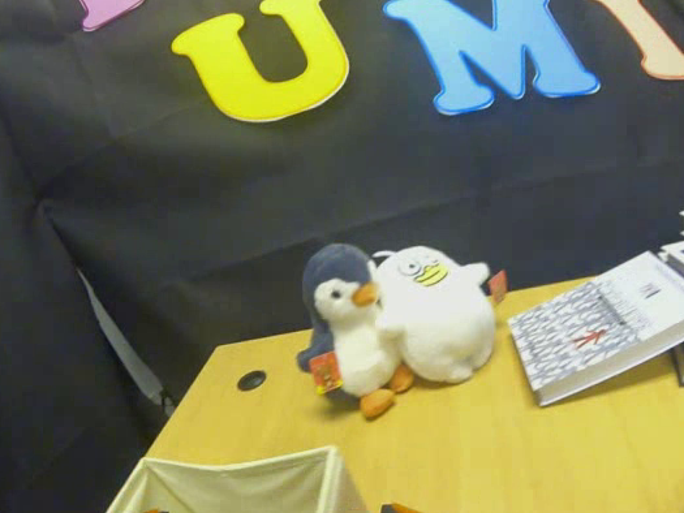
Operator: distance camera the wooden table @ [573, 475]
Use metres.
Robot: 0.332 m
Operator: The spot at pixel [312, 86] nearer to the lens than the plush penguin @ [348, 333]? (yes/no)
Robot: No
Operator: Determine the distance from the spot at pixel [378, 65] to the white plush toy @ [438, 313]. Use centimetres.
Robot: 53.7 cm
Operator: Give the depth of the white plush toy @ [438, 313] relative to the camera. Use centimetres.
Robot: 51.5 cm
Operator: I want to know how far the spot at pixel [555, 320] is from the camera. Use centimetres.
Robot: 52.8 cm
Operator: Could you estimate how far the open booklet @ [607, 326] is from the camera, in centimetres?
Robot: 45.1 cm
